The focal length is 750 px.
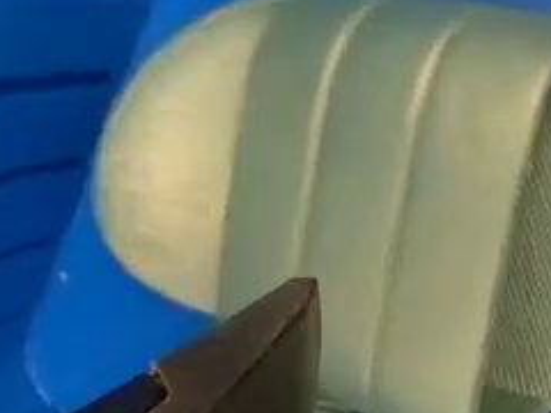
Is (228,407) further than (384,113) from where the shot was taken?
No

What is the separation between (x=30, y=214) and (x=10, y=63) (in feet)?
0.204

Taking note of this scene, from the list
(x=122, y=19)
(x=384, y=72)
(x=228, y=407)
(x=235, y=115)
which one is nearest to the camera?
(x=228, y=407)

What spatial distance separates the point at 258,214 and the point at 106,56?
10.0 centimetres

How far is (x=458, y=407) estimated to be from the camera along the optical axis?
5.73 inches

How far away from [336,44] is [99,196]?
89 mm

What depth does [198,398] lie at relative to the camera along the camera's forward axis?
0.237 feet

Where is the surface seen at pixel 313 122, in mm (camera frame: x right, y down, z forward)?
(8, -17, 153)

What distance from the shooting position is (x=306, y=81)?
153 millimetres

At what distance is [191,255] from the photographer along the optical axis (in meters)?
0.194

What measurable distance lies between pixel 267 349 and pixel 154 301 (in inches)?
7.53

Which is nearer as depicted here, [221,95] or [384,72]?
[384,72]

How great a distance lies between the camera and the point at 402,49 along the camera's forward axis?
0.140 meters

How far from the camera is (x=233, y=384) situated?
0.245 ft

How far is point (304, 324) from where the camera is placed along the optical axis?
95 millimetres

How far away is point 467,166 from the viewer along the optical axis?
0.440ft

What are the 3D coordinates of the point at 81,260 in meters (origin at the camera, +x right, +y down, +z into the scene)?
(-0.066, 0.019, 0.281)

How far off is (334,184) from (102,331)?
0.158 m

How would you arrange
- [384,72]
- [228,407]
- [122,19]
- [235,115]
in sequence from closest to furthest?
[228,407] → [384,72] → [235,115] → [122,19]

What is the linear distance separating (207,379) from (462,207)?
0.245 ft

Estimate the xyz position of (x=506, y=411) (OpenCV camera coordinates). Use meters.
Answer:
(0.055, 0.049, 0.173)

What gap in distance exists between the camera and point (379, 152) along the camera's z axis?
0.145m

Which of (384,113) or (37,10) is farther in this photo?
(37,10)
